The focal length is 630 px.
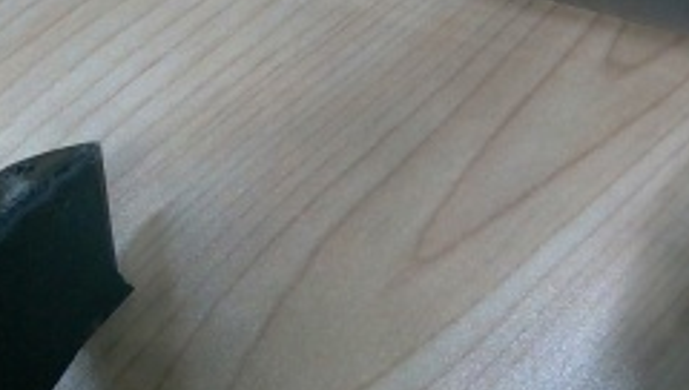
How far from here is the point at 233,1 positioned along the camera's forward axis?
11.9cm

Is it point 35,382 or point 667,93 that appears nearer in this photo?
point 35,382

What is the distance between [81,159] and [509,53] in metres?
0.08

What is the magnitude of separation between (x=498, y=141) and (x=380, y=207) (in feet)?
0.08

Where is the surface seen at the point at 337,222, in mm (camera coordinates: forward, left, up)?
(103, 1, -4)

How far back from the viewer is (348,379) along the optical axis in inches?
3.75

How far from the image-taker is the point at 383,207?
10.4 centimetres

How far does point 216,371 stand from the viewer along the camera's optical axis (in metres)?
0.10

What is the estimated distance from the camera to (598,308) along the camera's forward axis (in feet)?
0.32

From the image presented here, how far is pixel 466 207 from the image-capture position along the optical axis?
0.10 metres

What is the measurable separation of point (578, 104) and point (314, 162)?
0.05m

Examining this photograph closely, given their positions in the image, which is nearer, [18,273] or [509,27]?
[18,273]

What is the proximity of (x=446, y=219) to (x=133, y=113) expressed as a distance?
0.06 metres

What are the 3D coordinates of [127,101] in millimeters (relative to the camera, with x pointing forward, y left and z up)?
(111, 39, 17)

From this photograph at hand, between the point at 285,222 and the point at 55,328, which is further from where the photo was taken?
the point at 285,222

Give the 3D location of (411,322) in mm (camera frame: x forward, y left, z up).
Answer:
(98, -10, -20)

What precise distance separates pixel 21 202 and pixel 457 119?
0.07 m

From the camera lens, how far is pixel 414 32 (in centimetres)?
11.6

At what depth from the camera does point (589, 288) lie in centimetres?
10.0

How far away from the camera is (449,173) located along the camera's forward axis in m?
0.11

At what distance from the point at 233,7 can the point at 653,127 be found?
0.265ft
